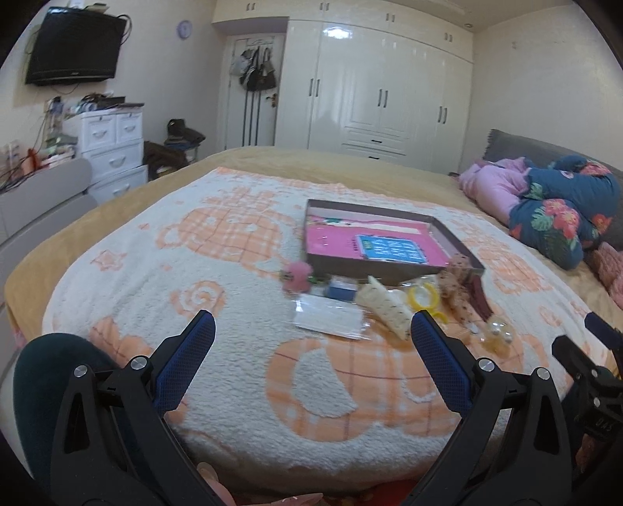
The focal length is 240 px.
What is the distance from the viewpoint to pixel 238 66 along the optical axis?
8.172 feet

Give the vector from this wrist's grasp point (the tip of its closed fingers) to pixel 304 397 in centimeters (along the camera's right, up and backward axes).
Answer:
(-0.5, -8.9, -4.1)

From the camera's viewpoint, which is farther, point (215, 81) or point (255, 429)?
point (215, 81)

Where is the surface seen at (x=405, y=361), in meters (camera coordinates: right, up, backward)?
(0.092, -0.112, -0.204)

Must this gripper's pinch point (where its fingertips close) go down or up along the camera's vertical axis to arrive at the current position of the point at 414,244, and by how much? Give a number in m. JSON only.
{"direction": "up", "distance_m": 0.041}

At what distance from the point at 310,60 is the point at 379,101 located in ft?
3.030

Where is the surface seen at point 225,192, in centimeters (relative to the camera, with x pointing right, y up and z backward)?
(-21.8, 14.0, -57.6)

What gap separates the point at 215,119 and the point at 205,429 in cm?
359.0

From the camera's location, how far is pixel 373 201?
0.648 meters

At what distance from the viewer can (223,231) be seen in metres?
0.400

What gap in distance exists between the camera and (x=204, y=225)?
0.407 metres

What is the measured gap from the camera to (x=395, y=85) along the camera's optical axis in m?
2.196

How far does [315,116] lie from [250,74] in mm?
1202

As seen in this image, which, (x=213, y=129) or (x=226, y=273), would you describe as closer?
(x=226, y=273)

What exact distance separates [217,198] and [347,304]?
423 millimetres

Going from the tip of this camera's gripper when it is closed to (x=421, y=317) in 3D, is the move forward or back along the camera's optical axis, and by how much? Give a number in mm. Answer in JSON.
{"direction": "back", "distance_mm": 31}

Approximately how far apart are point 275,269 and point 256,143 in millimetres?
3215

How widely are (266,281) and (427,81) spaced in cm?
309.3

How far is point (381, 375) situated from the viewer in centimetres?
19.0

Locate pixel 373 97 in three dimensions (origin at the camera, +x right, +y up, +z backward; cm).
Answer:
(71.2, 171.9, -230.1)

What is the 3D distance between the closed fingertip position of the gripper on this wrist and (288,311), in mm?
127

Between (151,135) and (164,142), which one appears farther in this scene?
(164,142)

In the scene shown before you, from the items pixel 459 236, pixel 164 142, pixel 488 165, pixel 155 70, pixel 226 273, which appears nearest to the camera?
pixel 226 273

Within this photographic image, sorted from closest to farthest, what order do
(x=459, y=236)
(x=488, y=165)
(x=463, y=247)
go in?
(x=463, y=247) < (x=459, y=236) < (x=488, y=165)

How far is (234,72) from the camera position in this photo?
255.5cm

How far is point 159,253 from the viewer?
30.9 centimetres

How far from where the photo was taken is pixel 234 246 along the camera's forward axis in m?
0.360
